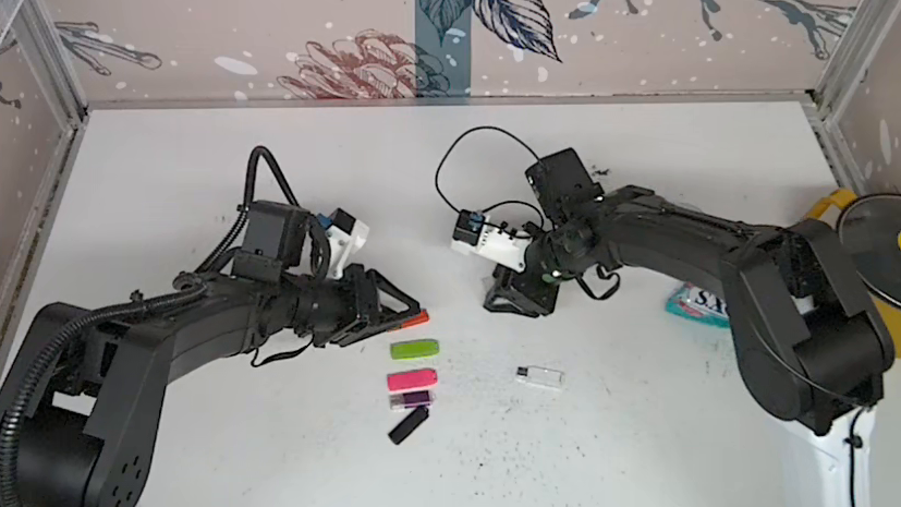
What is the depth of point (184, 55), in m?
1.215
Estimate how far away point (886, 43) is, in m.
1.141
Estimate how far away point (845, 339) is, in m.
0.572
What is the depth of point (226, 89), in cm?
125.2
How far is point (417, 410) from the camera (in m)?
0.912
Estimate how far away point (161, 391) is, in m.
0.520
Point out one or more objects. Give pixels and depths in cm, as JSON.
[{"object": "black usb drive", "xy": [405, 427], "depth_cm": 90.0}, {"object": "pink usb drive", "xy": [397, 381], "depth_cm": 93.9}]
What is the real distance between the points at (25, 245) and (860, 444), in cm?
104.4
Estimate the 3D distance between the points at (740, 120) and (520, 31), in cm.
36.5
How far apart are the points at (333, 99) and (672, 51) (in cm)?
53.5
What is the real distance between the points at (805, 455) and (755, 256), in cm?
15.3
